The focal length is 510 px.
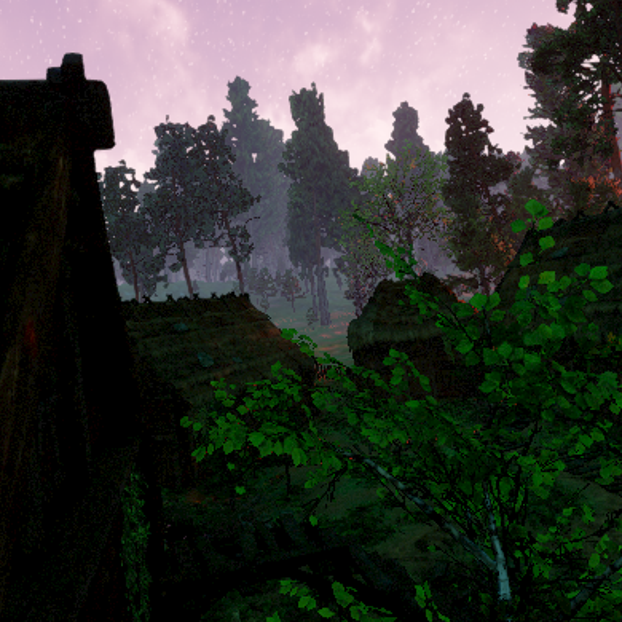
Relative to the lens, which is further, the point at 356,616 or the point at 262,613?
the point at 262,613

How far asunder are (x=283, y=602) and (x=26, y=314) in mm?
9797

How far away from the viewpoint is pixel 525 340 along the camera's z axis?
8.66 feet

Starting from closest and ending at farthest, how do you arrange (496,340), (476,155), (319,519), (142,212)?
(496,340)
(319,519)
(476,155)
(142,212)

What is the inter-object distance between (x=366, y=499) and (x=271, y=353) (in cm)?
1362

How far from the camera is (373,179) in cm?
7124

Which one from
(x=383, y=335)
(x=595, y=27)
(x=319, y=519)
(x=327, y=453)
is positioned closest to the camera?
(x=327, y=453)

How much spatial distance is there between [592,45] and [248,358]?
3812 cm

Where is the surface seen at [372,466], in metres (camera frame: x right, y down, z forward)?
(0.47, 1.24, 4.28)

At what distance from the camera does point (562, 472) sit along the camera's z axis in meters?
15.4

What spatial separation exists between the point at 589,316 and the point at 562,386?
18.9m

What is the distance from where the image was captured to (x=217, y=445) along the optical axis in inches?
181

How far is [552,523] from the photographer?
12.3 m

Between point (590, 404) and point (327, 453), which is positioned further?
point (327, 453)

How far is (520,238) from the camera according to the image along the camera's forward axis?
232 ft

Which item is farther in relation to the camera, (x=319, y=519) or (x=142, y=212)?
(x=142, y=212)

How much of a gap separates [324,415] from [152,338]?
11.9 meters

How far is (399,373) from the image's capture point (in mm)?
3440

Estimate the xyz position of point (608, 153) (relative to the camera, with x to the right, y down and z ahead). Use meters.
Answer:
(23.97, -12.93, 43.36)

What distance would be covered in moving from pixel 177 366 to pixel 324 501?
29.3 feet

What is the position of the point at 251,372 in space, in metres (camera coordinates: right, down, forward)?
(-3.08, 3.01, 25.52)

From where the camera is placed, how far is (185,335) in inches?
958

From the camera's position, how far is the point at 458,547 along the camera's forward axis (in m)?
11.7
